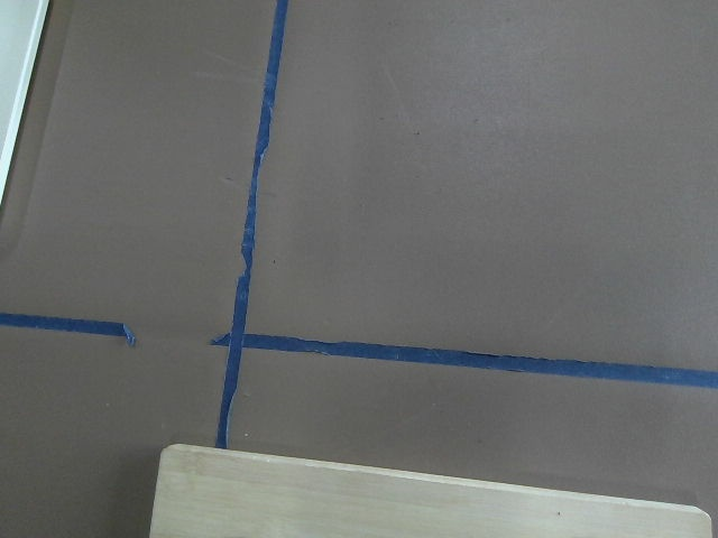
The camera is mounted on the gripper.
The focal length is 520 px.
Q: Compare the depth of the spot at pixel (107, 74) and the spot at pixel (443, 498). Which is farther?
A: spot at pixel (107, 74)
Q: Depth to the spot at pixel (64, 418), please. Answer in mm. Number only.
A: 384
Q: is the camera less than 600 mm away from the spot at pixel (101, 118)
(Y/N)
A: Y.
